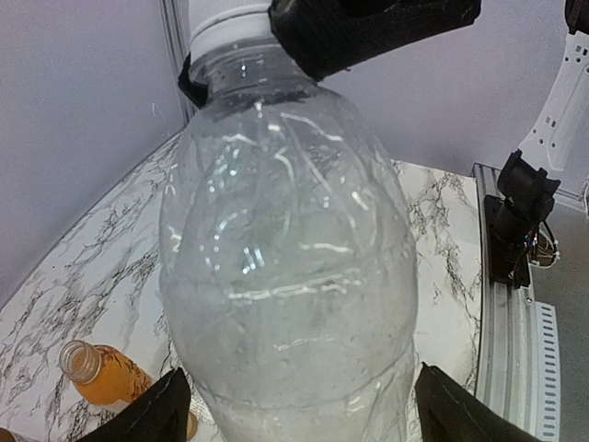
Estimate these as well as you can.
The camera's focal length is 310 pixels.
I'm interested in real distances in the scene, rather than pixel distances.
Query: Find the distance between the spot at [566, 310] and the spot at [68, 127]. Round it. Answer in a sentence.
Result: Measured in 3D, the distance from the spot at [566, 310] to the spot at [68, 127] is 90 cm.
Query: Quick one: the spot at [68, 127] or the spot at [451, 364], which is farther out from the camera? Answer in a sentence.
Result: In terms of distance to the camera, between the spot at [451, 364] and the spot at [68, 127] the larger belongs to the spot at [68, 127].
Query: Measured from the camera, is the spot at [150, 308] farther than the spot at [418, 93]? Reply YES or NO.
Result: NO.
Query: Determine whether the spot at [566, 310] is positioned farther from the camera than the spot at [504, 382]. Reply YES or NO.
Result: YES.
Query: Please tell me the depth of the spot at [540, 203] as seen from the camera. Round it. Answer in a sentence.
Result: The camera depth at the spot at [540, 203] is 33 cm.
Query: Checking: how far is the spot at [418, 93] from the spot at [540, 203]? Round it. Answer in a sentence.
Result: The spot at [540, 203] lies at a distance from the spot at [418, 93] of about 33 cm.
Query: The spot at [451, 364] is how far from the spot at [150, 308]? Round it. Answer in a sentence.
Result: The real-world distance between the spot at [150, 308] and the spot at [451, 364] is approximately 39 cm.
